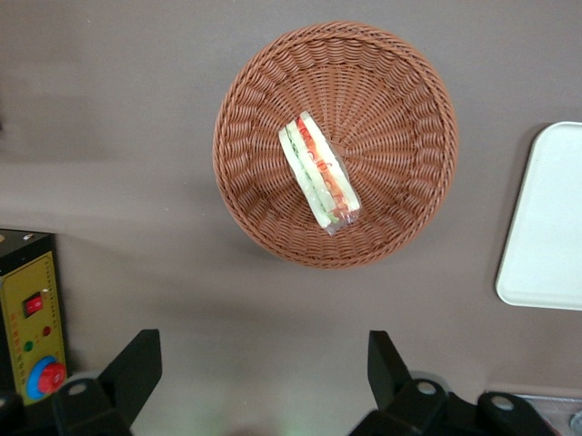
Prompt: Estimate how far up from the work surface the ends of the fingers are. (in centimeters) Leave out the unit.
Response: 34.5

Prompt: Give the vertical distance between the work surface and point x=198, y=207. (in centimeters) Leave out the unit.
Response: 0.0

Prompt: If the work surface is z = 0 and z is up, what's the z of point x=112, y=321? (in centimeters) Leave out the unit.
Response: 0.0

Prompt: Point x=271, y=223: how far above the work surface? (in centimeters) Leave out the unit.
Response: 2.8

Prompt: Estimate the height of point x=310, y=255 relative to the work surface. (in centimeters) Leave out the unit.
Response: 5.0

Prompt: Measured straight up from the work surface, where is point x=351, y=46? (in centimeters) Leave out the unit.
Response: 4.1

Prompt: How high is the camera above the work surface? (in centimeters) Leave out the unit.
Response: 48.6

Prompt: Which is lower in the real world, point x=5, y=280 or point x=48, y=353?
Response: point x=48, y=353

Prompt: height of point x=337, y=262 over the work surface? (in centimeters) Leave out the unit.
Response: 5.5

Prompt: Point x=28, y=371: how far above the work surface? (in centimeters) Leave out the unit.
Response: 8.7

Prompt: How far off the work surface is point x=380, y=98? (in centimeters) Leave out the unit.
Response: 1.7

